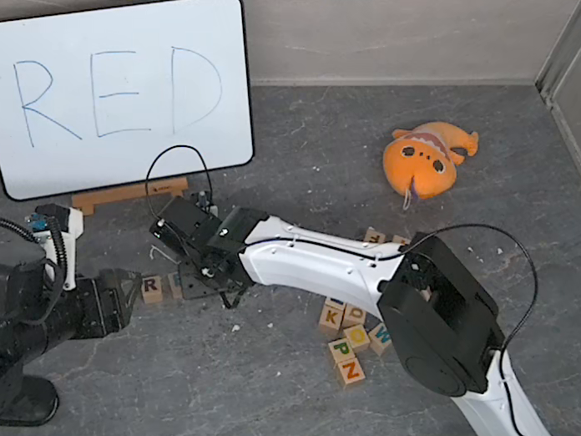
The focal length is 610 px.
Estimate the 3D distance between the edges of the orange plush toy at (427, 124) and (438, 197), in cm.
13.0
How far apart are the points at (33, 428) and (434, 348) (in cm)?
56.9
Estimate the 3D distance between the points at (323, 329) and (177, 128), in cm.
38.5
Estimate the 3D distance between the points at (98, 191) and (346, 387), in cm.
48.0
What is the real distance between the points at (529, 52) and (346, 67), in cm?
36.4
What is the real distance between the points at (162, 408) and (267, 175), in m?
0.428
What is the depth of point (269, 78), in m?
1.276
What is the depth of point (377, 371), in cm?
87.3
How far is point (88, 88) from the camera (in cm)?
94.7
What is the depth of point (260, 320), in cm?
92.4
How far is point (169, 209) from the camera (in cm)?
75.4
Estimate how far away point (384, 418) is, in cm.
83.5
